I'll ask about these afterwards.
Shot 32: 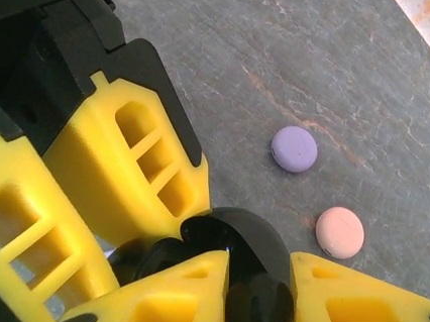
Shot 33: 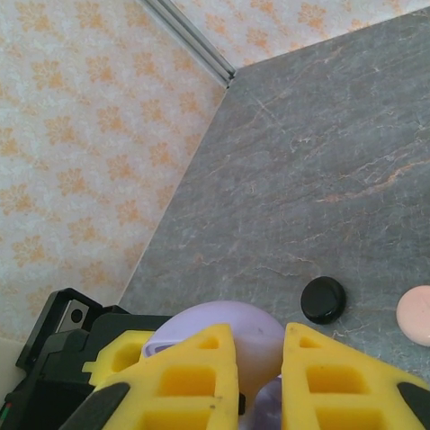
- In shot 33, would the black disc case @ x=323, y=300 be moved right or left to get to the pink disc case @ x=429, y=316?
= right
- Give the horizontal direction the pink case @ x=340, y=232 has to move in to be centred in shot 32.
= left
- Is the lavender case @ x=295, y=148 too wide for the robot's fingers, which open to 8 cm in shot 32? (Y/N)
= N.
